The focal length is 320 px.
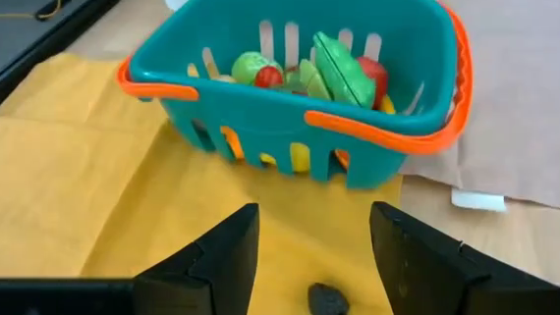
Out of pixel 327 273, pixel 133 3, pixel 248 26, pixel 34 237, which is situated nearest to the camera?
pixel 327 273

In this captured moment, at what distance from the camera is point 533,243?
0.742ft

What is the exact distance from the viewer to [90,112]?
1.106 ft

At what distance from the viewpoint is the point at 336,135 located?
19.3 cm

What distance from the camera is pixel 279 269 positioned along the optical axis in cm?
21.8

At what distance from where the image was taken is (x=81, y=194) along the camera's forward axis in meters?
0.270

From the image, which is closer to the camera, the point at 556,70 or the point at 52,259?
the point at 52,259

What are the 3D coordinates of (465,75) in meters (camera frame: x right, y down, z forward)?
(0.123, -0.055, 0.212)

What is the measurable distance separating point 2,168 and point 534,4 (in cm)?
65.0

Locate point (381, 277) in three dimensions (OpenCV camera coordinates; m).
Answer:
(0.027, 0.032, 0.084)

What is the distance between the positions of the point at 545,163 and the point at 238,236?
11.97 inches

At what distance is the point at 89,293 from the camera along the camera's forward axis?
3.4 centimetres

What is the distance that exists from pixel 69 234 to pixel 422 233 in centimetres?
26.4

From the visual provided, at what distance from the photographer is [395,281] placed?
7.7 cm

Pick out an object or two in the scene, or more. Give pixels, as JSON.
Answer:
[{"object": "basket", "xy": [306, 92]}]

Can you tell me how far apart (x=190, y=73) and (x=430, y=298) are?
0.282m

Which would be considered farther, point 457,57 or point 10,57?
point 10,57

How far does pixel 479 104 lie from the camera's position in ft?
1.031
